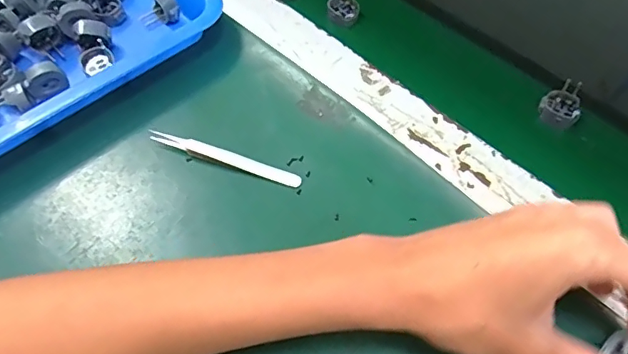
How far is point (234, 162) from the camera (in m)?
0.345
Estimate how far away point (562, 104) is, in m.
0.363
